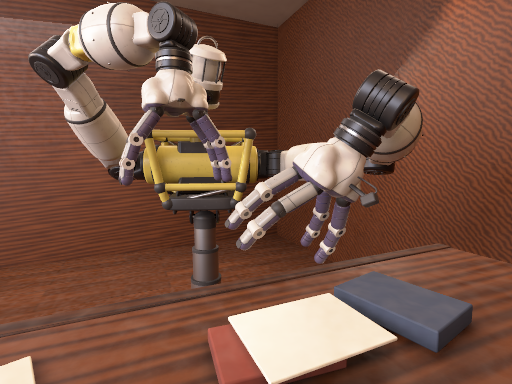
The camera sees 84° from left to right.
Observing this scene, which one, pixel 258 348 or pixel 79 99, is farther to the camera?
pixel 79 99

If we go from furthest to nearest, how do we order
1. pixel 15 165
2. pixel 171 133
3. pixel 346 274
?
pixel 15 165 > pixel 171 133 > pixel 346 274

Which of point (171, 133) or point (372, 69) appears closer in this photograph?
point (171, 133)

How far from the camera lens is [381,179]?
8.208ft

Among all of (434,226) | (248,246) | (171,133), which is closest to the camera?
(248,246)

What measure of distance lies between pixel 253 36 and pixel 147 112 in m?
3.824

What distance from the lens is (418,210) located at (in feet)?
7.199

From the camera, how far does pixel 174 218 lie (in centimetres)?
369.3

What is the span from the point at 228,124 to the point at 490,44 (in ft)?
9.186

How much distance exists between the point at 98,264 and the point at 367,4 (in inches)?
146.73

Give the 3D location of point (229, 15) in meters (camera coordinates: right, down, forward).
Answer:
(-0.344, -2.291, 3.687)

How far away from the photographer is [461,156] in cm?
189.3

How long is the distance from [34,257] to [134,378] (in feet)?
11.573

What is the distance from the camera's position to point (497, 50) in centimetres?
168.4

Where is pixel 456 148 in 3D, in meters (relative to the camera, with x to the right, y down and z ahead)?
(1.355, -0.294, 1.919)

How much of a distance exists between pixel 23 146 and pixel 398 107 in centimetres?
368.7

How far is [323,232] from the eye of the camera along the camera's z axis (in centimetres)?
329.5

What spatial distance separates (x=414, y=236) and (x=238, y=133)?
178.3cm

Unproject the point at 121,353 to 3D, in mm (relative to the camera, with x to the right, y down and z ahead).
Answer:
(-230, 277, 487)

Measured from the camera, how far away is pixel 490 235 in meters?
1.762

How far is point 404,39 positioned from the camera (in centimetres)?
223.4

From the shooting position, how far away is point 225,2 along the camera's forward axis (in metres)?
3.385
